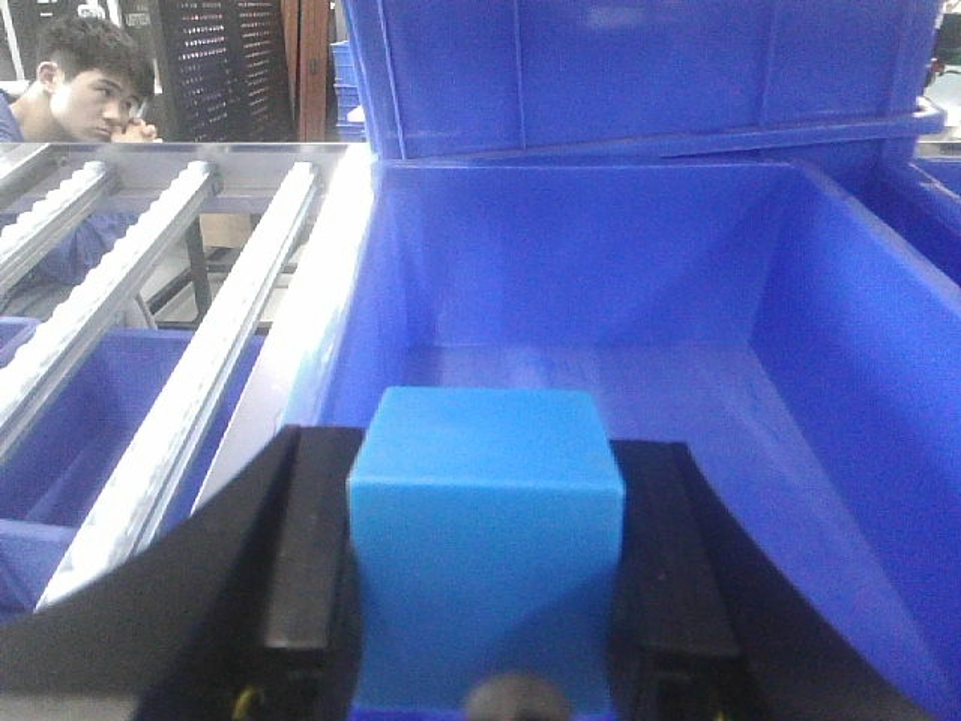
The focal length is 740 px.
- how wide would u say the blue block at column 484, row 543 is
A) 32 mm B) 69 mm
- A
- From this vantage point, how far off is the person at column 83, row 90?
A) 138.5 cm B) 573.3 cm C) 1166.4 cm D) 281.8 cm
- A
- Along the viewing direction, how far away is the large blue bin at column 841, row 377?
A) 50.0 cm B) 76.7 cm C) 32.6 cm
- A
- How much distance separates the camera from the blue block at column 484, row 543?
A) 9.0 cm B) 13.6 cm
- A
